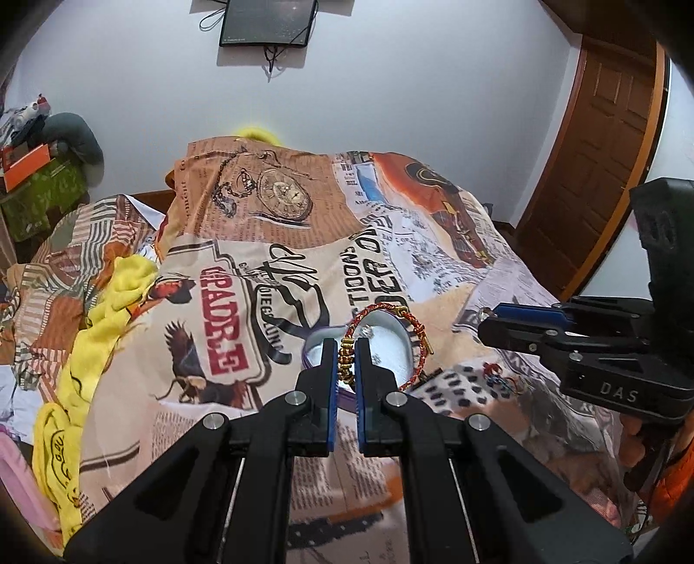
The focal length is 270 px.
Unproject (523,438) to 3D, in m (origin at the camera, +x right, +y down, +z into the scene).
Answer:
(0.149, 0.136, 0.159)

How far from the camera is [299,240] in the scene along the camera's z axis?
48.6 cm

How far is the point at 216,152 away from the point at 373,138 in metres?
1.083

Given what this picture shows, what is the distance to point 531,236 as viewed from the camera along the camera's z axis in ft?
5.904

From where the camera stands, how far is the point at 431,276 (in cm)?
34.9

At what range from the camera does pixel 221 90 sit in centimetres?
91.8

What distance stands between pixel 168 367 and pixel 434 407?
0.775ft

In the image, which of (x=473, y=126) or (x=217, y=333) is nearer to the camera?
(x=217, y=333)

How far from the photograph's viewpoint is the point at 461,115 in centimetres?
129.0

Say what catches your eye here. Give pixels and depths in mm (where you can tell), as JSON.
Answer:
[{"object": "yellow cloth", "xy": [100, 312]}, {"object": "wooden door", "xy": [603, 173]}, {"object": "red-and-gold braided bracelet", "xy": [415, 352]}, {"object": "purple heart-shaped tin", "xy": [386, 343], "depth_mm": 245}, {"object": "newspaper-print bedspread", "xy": [278, 225], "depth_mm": 475}]

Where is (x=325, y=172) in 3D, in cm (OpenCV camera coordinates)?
(-6.1, -28.5, 67.2)

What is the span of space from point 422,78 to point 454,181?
0.754m

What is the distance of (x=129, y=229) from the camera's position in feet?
1.973

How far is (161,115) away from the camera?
877 mm

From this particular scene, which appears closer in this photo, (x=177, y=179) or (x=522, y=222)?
(x=177, y=179)

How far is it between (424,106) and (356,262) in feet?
4.461

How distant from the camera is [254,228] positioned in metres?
0.442

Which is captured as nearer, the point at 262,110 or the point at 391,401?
the point at 391,401
